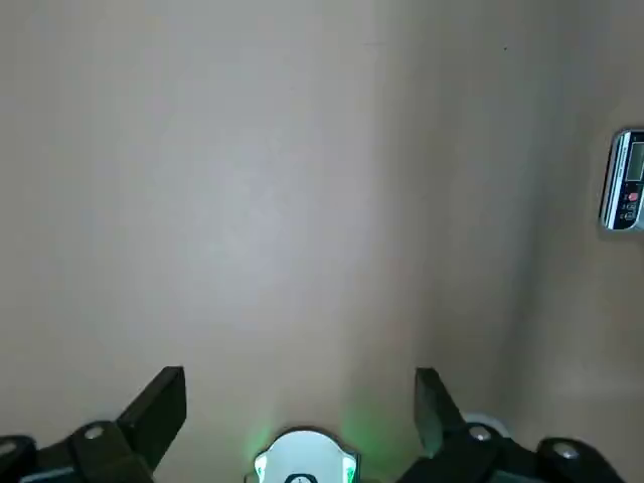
From where the picture was taken, the spot at [530, 64] is about 54 centimeters away.
A straight line from the spot at [323, 407] to the spot at [531, 19] would be 69 centimeters long.
The spot at [272, 35] is at a depth of 54 centimeters.
Relative to the camera, the spot at [291, 436] sits at a depth of 71 centimeters.
Between the spot at [531, 19] and the spot at [323, 407], the one that comes first in depth is the spot at [531, 19].
From where the picture was taken, the spot at [388, 296] is about 64 centimeters away.
The distance between the lens and the spot at [312, 121] is 57 centimeters.
As the crow flies, the spot at [272, 35] to the spot at [530, 64] is 36 centimeters.
